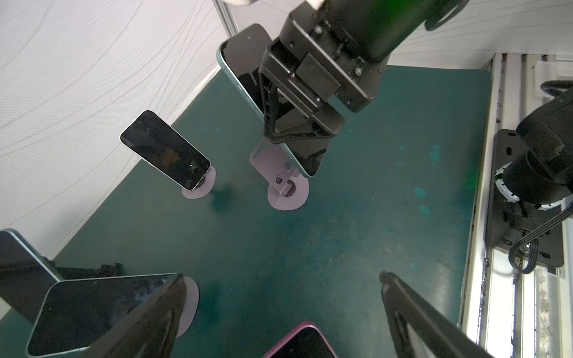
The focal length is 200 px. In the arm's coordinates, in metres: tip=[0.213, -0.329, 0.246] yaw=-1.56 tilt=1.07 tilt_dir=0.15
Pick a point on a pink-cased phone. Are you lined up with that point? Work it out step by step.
Pink-cased phone: at (307, 325)
Going straight down, the gripper lands at: (323, 306)
Gap right in the image ≈ -0.004 m
Gap up in the image ≈ -0.017 m
Image right, in the arm's axes = (cos(yaw), sin(yaw)) = (cos(-1.56), sin(-1.56)) = (0.011, -1.000)
Image up, in the arm's axes = (-sin(yaw), cos(yaw)) = (1.000, 0.011)
Move = gap right × image right + gap up × image up = -0.004 × (0.011, -1.000) + (-0.017) × (1.000, 0.011) = (-0.017, 0.004) m
Goal = tip + move = (0.213, -0.329) + (-0.017, 0.004) = (0.196, -0.325) m
Length of the move = √((-0.017)² + 0.004²) = 0.017 m
Lined up (within 0.02 m)? 0.017 < 0.02, so yes
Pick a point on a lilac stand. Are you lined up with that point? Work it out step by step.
Lilac stand: at (285, 178)
Going straight down, the gripper lands at: (323, 306)
Gap right in the image ≈ -0.036 m
Gap up in the image ≈ 0.170 m
Image right, in the arm's axes = (cos(yaw), sin(yaw)) = (cos(-1.56), sin(-1.56)) = (0.011, -1.000)
Image up, in the arm's axes = (-sin(yaw), cos(yaw)) = (1.000, 0.011)
Move = gap right × image right + gap up × image up = -0.036 × (0.011, -1.000) + 0.170 × (1.000, 0.011) = (0.170, 0.038) m
Goal = tip + move = (0.213, -0.329) + (0.170, 0.038) = (0.383, -0.291) m
Length of the move = √(0.170² + 0.038²) = 0.174 m
Lined up (within 0.02 m)? 0.174 ≥ 0.02, so no
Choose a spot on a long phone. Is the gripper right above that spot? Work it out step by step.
Long phone: at (239, 52)
Going straight down, the gripper lands at: (323, 306)
Gap right in the image ≈ -0.032 m
Gap up in the image ≈ 0.175 m
Image right, in the arm's axes = (cos(yaw), sin(yaw)) = (cos(-1.56), sin(-1.56)) = (0.011, -1.000)
Image up, in the arm's axes = (-sin(yaw), cos(yaw)) = (1.000, 0.011)
Move = gap right × image right + gap up × image up = -0.032 × (0.011, -1.000) + 0.175 × (1.000, 0.011) = (0.175, 0.034) m
Goal = tip + move = (0.213, -0.329) + (0.175, 0.034) = (0.388, -0.295) m
Length of the move = √(0.175² + 0.034²) = 0.178 m
Lined up (within 0.02 m)? 0.178 ≥ 0.02, so no
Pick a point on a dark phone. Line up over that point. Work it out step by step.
Dark phone: at (150, 137)
Going straight down, the gripper lands at: (323, 306)
Gap right in the image ≈ -0.256 m
Gap up in the image ≈ 0.234 m
Image right, in the arm's axes = (cos(yaw), sin(yaw)) = (cos(-1.56), sin(-1.56)) = (0.011, -1.000)
Image up, in the arm's axes = (-sin(yaw), cos(yaw)) = (1.000, 0.011)
Move = gap right × image right + gap up × image up = -0.256 × (0.011, -1.000) + 0.234 × (1.000, 0.011) = (0.231, 0.259) m
Goal = tip + move = (0.213, -0.329) + (0.231, 0.259) = (0.444, -0.070) m
Length of the move = √(0.231² + 0.259²) = 0.347 m
Already lined up (within 0.02 m)? 0.347 ≥ 0.02, so no
